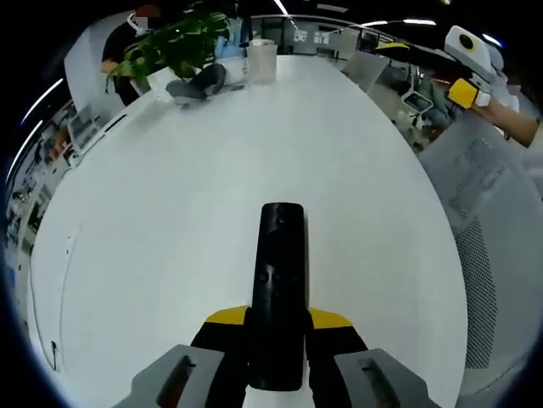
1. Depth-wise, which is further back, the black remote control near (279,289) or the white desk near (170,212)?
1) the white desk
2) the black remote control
1)
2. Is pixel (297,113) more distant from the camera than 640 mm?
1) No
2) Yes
1)
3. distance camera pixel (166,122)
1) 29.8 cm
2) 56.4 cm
1)
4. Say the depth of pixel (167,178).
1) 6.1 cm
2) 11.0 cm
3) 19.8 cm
3)
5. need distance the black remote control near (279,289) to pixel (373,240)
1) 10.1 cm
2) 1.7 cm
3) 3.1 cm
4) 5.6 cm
1)
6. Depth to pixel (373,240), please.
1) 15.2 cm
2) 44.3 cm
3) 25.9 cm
1)
